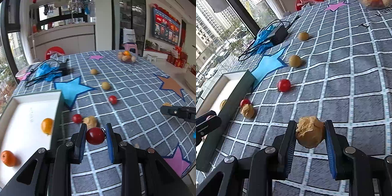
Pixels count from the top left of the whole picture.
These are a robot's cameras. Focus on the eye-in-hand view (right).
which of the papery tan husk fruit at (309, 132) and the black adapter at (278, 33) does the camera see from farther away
the black adapter
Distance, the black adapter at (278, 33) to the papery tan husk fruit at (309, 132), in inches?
approximately 15.3 inches
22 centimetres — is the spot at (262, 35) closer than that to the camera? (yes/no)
no
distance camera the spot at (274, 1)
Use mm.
approximately 1386 millimetres
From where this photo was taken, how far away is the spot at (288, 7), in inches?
approximately 55.4 inches
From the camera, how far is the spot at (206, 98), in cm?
approximately 42.1 centimetres
